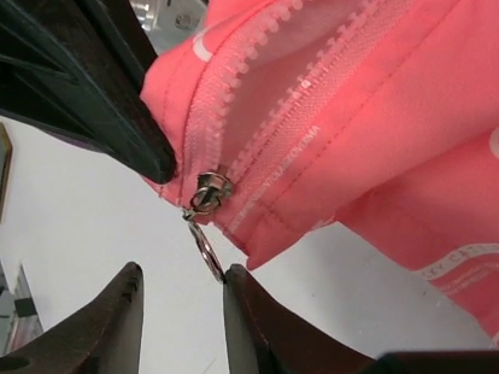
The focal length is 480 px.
distance from fingertips to the metal zipper slider at (210, 188)?
(A) 0.114 m
(B) 0.041 m
(C) 0.068 m
(B) 0.041 m
